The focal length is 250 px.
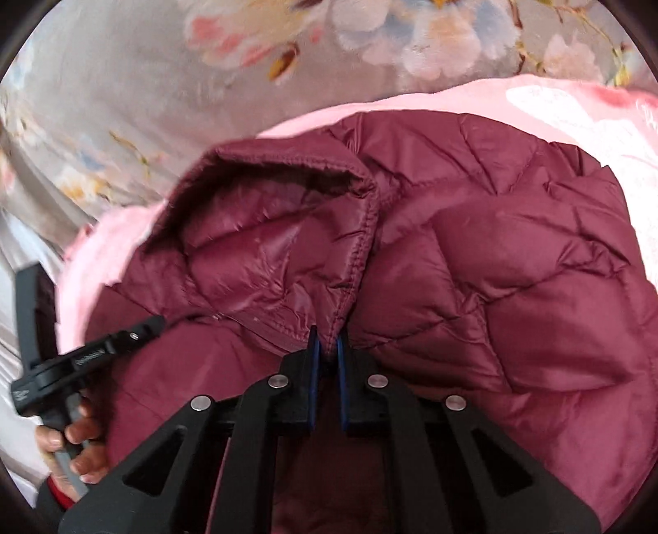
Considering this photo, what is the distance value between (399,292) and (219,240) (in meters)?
0.162

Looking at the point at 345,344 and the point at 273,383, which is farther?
the point at 345,344

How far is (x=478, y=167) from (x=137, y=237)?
476 mm

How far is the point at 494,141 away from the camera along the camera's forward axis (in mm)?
113

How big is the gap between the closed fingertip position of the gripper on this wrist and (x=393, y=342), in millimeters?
39

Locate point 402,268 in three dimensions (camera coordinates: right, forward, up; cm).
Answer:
(3.1, 10.4, -0.1)

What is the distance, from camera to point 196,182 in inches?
7.12

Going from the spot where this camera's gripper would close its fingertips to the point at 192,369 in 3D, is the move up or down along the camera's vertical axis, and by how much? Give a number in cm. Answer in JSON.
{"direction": "down", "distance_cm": 3.5}

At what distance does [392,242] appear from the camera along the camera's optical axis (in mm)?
117

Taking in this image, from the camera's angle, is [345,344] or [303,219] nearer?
[345,344]

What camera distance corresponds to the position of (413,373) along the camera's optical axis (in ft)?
0.315

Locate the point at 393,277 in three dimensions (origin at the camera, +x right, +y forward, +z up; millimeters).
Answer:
(27, 105, -5)

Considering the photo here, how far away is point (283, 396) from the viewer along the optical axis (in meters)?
0.072

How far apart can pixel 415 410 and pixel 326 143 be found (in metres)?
0.143

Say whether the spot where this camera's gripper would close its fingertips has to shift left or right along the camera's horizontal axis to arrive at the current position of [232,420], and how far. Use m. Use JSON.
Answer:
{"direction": "left", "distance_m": 0.030}

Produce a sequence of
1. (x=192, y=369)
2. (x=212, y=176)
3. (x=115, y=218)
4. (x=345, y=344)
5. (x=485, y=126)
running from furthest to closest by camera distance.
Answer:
1. (x=115, y=218)
2. (x=212, y=176)
3. (x=192, y=369)
4. (x=485, y=126)
5. (x=345, y=344)

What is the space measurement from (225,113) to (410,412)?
346mm

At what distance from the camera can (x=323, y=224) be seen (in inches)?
5.39

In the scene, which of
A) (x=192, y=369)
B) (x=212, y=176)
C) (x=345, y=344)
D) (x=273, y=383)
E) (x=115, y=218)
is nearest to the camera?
(x=273, y=383)

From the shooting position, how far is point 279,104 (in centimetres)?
26.2

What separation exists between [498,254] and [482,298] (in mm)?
18

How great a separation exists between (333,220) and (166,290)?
185mm

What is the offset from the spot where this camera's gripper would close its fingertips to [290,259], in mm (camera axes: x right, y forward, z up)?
(-23, 19, 40)

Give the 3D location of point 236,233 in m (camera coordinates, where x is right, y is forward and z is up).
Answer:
(-0.074, 0.193, 0.026)

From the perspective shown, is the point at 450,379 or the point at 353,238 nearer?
the point at 450,379

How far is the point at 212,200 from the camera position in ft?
0.672

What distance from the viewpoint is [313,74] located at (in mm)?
226
